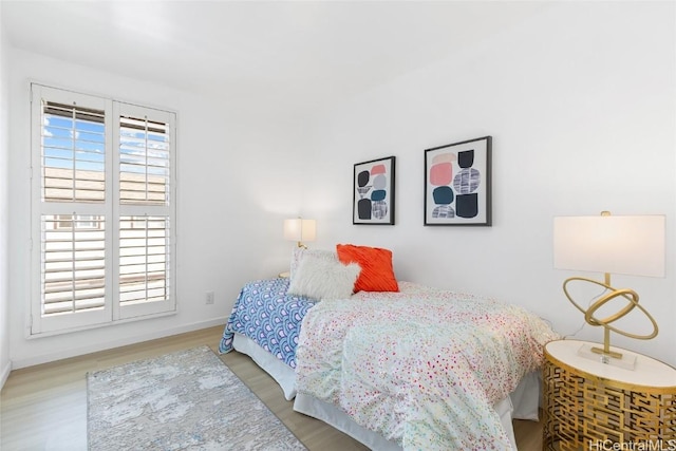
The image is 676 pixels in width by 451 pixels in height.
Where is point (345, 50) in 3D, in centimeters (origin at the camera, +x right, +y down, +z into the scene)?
(6, -138, 250)

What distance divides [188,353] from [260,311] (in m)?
0.89

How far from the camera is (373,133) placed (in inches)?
129

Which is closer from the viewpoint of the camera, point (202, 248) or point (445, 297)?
point (445, 297)

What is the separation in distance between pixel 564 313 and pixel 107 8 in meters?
3.47

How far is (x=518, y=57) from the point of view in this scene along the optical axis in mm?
2221

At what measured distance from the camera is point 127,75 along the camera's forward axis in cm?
290

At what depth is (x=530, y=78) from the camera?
7.10 feet

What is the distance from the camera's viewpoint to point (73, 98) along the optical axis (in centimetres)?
265

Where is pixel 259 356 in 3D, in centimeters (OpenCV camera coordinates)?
(-62, 103, 250)

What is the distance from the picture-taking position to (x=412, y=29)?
88.3 inches

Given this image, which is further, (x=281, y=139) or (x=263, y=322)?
(x=281, y=139)

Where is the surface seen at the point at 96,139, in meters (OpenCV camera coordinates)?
(-2.08, -0.74, 2.74)

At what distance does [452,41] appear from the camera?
7.88 feet

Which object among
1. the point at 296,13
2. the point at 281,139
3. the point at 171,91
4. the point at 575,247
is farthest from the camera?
the point at 281,139

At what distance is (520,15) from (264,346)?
2.90m

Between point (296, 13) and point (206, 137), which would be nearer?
point (296, 13)

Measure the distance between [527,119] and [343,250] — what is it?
1.69 meters

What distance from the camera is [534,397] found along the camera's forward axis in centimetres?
188

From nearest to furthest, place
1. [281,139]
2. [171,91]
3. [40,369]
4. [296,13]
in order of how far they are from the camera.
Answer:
[296,13]
[40,369]
[171,91]
[281,139]

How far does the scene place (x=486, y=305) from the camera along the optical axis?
6.61 feet

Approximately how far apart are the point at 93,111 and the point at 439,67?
2995 mm

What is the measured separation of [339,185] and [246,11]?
6.49 feet
